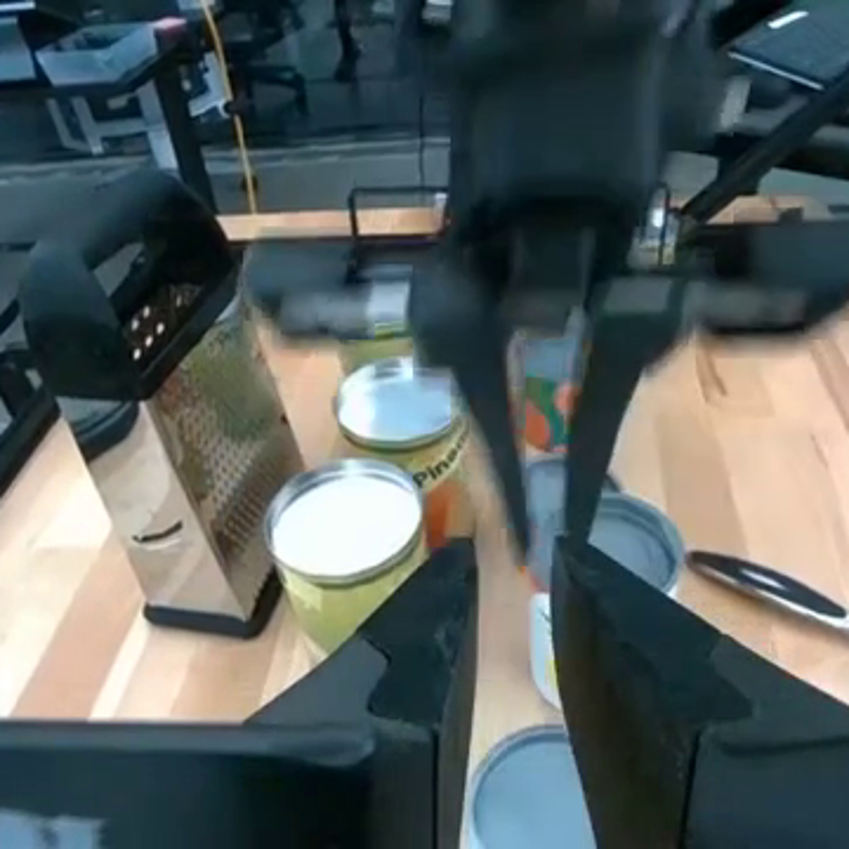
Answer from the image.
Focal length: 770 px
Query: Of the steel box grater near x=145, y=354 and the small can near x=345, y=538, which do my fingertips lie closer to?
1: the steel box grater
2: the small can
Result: 2
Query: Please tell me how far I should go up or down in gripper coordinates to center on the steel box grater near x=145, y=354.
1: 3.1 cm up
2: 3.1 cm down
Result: 2
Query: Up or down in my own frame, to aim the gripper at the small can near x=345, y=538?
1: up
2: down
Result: 2
